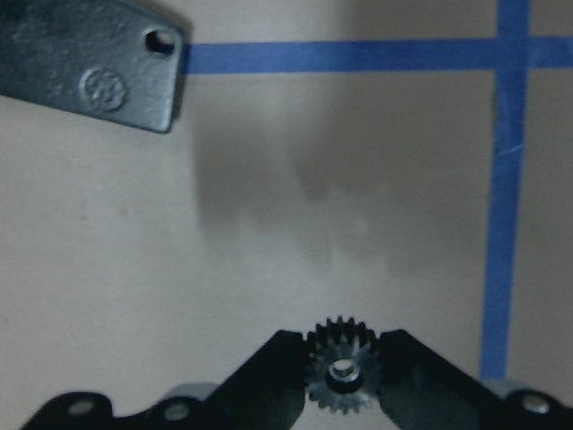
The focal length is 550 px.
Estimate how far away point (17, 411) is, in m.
0.224
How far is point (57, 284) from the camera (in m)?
0.205
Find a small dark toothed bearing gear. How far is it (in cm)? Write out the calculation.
Pixel: (344, 372)
Edge pixels: (307, 365), (379, 365)
Apparent size = 379 - 307 = 72 px
True size ≈ 1.7 cm
Depth = focal length * true size / apparent size = 550 * 1.7 / 72 = 13.0 cm
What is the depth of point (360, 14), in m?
0.171
